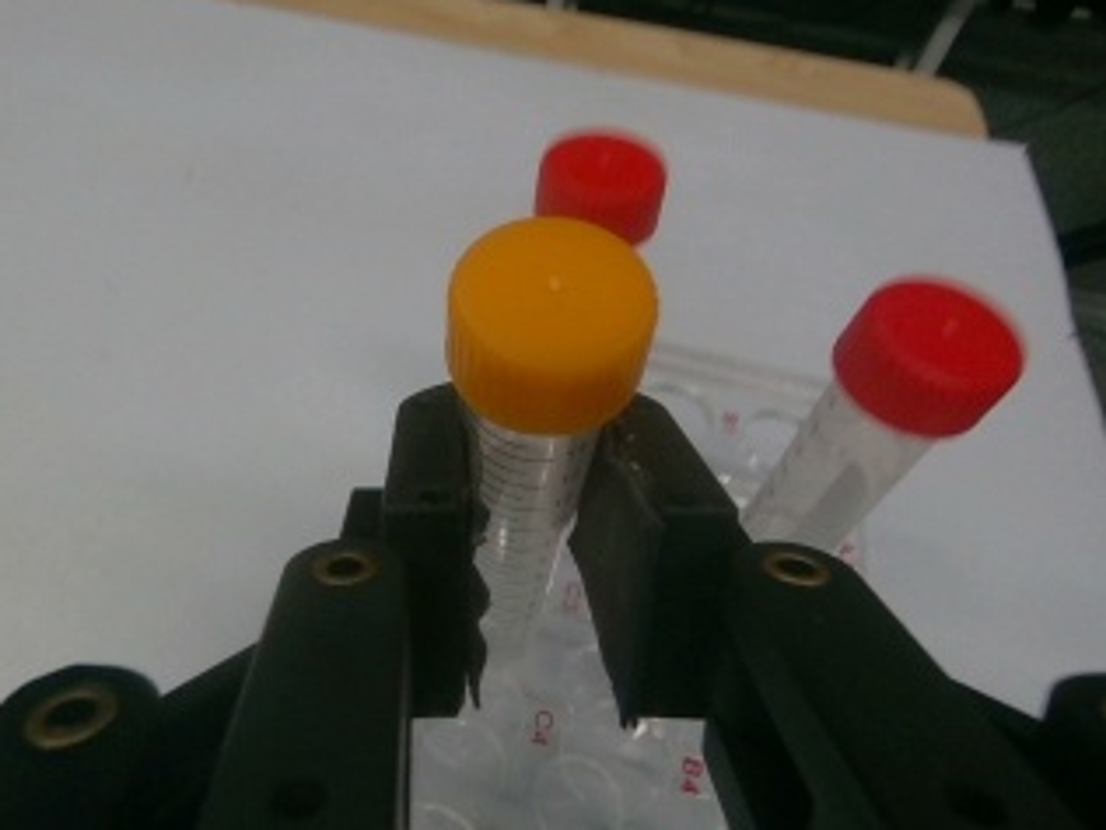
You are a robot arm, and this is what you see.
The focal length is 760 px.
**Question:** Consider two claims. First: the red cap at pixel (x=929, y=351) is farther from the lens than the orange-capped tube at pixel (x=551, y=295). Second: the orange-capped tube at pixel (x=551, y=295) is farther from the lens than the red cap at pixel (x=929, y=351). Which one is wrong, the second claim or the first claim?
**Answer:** the second claim

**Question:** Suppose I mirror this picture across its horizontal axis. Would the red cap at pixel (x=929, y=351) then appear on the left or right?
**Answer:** right

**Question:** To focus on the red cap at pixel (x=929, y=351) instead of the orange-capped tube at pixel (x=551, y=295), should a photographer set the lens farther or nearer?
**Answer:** farther

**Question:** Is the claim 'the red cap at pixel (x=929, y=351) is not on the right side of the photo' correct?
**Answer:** no

